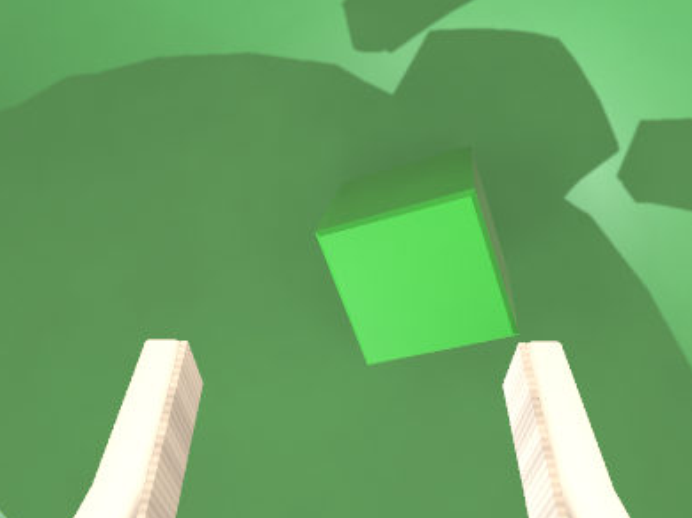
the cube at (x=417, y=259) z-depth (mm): 131
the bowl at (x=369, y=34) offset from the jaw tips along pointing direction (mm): 64
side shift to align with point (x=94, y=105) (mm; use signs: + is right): -61
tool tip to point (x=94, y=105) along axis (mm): 44
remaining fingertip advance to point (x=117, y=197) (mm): 43
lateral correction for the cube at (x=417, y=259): right
